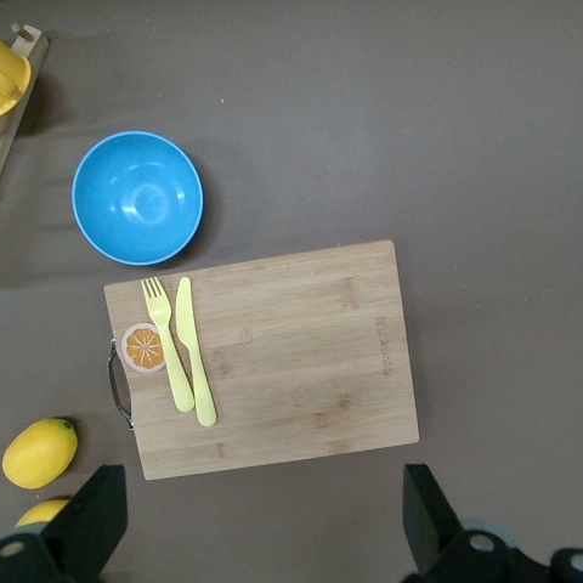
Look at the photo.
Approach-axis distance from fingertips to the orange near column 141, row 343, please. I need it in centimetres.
36.5cm
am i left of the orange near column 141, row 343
No
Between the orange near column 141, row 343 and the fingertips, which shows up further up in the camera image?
The orange near column 141, row 343
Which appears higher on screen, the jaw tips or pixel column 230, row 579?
The jaw tips
